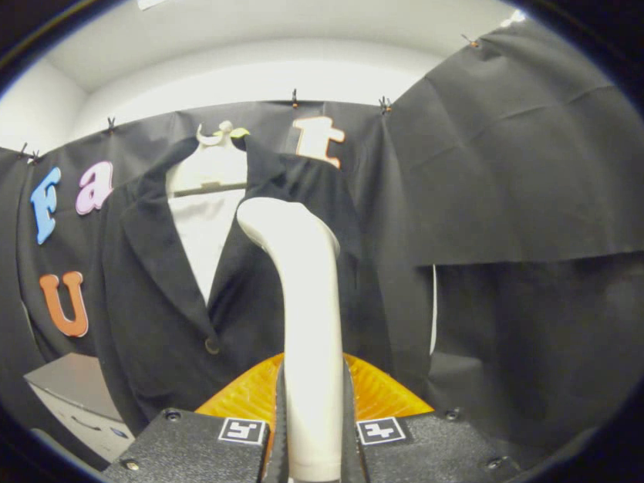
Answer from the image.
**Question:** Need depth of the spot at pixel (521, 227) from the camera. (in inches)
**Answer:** Looks like 16.6 inches.

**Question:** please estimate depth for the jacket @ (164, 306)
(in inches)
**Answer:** Around 10.0 inches.

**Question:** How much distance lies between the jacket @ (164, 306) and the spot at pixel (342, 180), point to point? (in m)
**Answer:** Somewhere around 0.330 meters.

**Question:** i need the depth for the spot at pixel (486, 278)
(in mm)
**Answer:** The camera is 609 millimeters from the spot at pixel (486, 278).

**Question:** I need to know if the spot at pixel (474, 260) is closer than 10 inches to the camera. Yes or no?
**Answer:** No

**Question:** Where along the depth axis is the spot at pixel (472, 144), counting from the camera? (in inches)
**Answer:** Approximately 20.8 inches.

